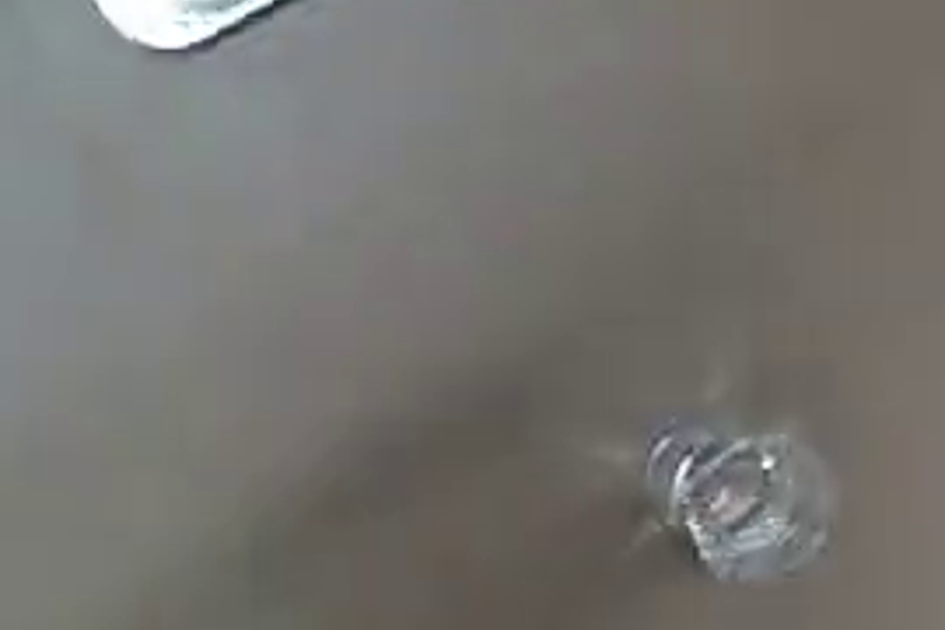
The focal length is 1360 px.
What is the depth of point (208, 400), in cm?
44.5
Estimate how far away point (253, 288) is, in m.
0.444
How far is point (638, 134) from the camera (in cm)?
47.6
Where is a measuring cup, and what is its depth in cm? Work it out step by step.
Pixel: (729, 498)
Opposite edges: (738, 428), (738, 579)
Size in pixels = 579 - 428 = 151 px
True size ≈ 5.7 cm
Distance from the camera = focal length · true size / size in pixels = 1360 · 5.7 / 151 = 51.3 cm
